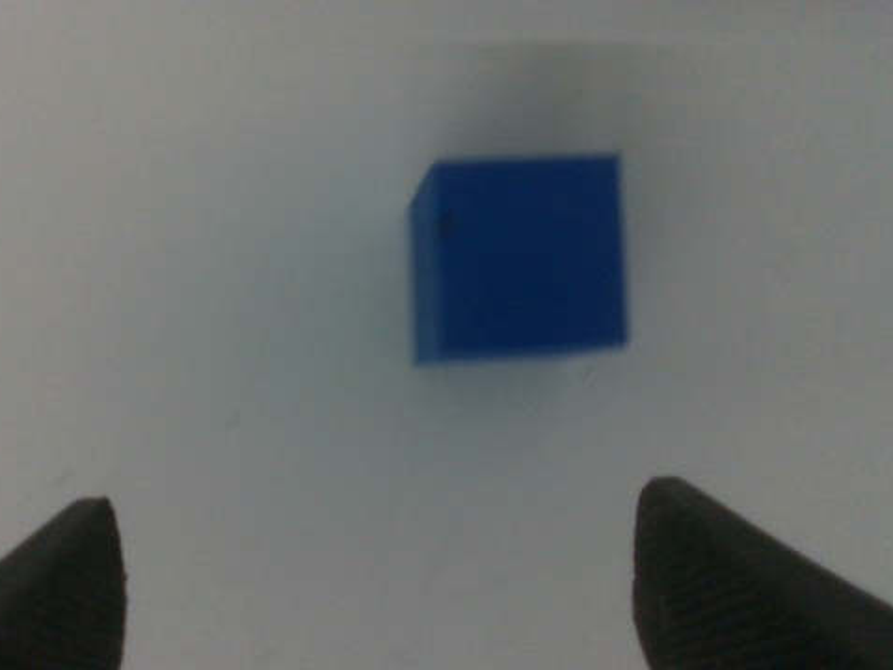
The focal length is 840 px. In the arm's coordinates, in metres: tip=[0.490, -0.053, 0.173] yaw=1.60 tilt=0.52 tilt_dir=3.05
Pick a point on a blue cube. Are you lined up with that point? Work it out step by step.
Blue cube: pixel (519, 259)
Where the gripper would land: (350, 494)
Gap right in the image ≈ 0.045 m
Gap up in the image ≈ 0.061 m
Image right, in the arm's axes = (cos(yaw), sin(yaw)) = (cos(1.60), sin(1.60)) = (-0.029, 1.000)
Image up, in the arm's axes = (-sin(yaw), cos(yaw)) = (-1.000, -0.029)
Move = gap right × image right + gap up × image up = 0.045 × (-0.029, 1.000) + 0.061 × (-1.000, -0.029) = (-0.062, 0.043) m
Target = tip + move = (0.490, -0.053) + (-0.062, 0.043) = (0.428, -0.010) m
Distance to move = √((-0.062)² + 0.043²) = 0.075 m
Lined up (within 0.02 m)? 0.075 ≥ 0.02, so no
